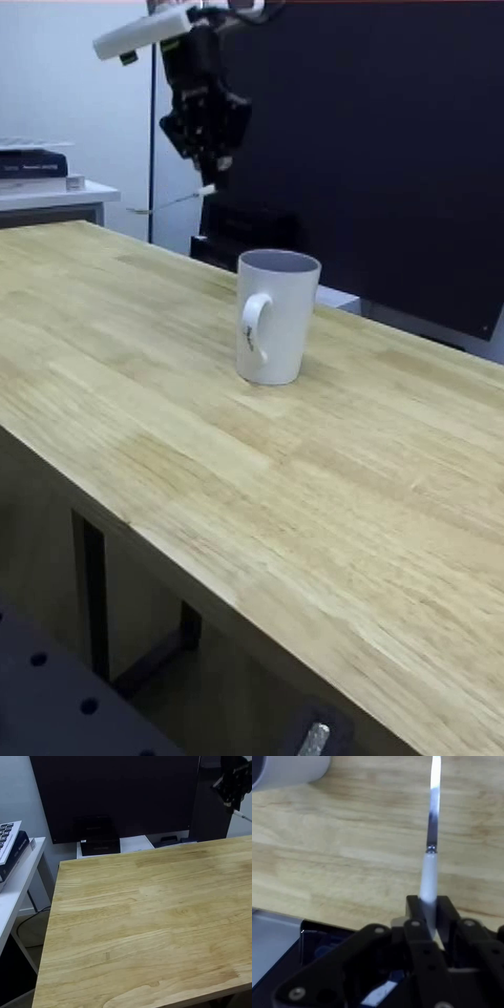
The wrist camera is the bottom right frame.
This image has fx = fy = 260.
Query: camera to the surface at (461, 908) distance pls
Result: 0.341 m
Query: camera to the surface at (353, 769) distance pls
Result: 0.307 m
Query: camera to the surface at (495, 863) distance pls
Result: 0.305 m
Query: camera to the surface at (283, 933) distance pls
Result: 1.228 m
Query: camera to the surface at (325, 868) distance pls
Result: 0.373 m
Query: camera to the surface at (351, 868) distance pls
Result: 0.362 m
